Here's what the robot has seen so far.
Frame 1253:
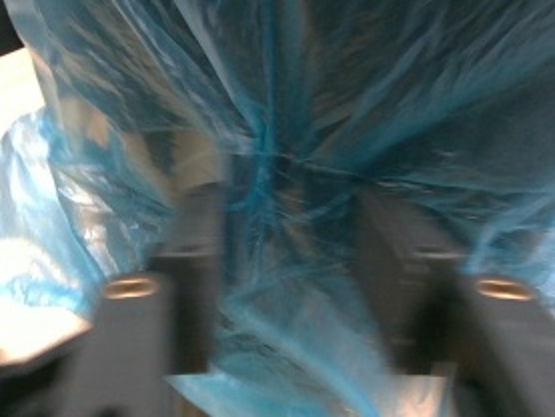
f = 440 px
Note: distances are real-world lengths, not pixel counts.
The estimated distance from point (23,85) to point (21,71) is 1.7 in.
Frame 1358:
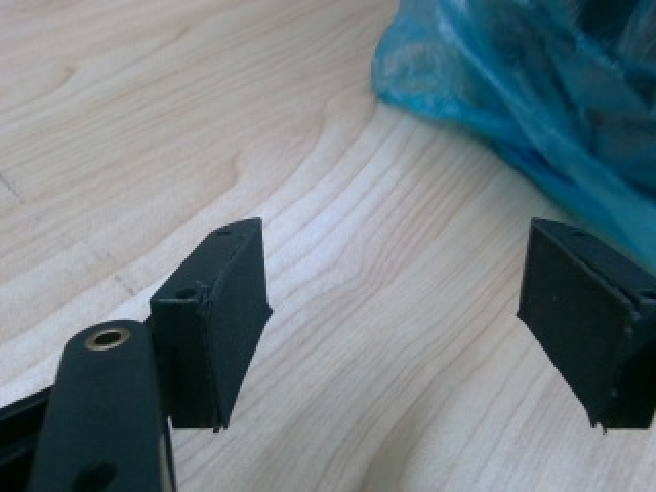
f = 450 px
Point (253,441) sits 5.0 in from the camera.
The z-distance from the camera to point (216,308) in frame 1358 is 3.0 in.
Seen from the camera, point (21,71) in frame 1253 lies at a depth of 22.0 in.
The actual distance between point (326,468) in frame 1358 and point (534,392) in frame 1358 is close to 2.7 in.
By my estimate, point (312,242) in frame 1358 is 6.6 in from the camera.
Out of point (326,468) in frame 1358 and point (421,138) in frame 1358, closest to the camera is point (326,468) in frame 1358.
